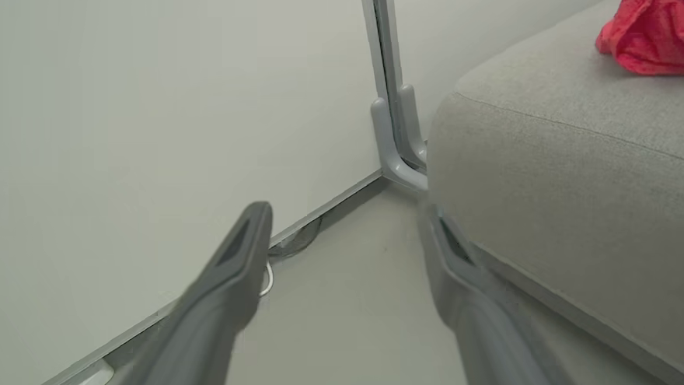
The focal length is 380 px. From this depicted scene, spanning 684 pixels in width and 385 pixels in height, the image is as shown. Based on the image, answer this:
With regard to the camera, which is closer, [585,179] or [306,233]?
[585,179]

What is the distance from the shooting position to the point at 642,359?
0.413 metres

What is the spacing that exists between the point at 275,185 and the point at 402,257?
28.1 centimetres

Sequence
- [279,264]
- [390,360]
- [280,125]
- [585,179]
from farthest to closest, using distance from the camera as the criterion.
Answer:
[279,264] → [280,125] → [390,360] → [585,179]

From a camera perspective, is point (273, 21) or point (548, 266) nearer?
point (548, 266)

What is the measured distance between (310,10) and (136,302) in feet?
1.855

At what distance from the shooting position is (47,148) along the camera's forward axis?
0.487 meters

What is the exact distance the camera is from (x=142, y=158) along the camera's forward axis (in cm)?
55.8

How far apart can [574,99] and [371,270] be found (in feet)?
1.516

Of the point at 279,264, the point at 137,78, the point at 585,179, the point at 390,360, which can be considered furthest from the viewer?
the point at 279,264

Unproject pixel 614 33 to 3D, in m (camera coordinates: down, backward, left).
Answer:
(-0.166, -0.373, -0.284)

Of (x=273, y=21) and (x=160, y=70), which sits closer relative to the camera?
(x=160, y=70)

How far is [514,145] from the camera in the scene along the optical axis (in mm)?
432

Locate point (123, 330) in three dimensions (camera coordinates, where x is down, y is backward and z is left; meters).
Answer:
(0.231, -0.642, 0.366)

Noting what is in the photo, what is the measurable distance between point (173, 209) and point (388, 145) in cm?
45.3

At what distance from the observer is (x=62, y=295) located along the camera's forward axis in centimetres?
56.5

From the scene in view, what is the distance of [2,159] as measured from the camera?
0.464 m

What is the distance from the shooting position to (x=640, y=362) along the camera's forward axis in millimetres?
418

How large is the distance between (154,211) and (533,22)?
101.8 centimetres

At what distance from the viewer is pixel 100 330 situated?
0.620 m

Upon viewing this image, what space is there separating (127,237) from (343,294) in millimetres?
372

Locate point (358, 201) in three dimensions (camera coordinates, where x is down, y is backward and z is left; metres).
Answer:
(0.022, -0.907, -0.041)

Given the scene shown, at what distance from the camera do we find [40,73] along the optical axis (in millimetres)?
454
